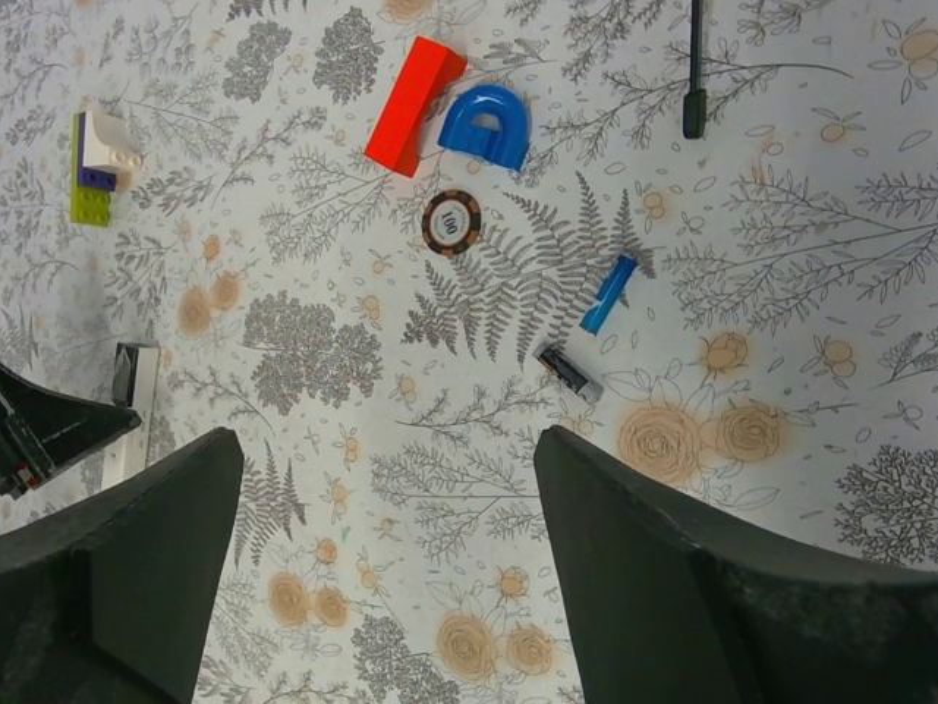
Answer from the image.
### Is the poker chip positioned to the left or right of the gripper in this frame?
Right.

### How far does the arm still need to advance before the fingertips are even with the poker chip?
About 23.0 centimetres.

